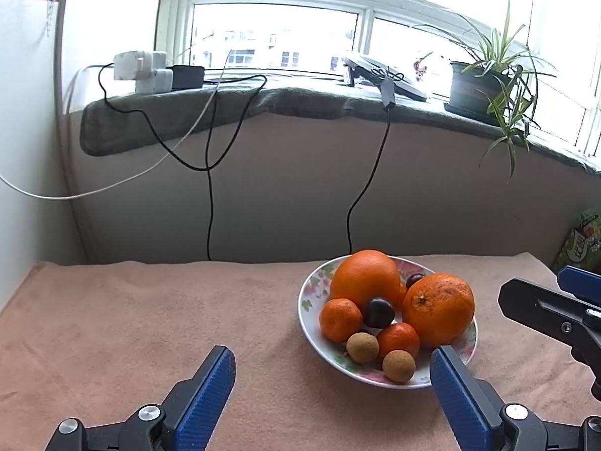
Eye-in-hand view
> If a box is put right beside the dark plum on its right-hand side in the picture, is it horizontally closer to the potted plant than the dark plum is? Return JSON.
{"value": "yes"}
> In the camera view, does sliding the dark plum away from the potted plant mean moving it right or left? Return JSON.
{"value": "left"}
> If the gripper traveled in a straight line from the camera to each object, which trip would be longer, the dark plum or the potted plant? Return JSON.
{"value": "the potted plant"}
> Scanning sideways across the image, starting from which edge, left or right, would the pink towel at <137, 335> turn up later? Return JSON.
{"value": "right"}
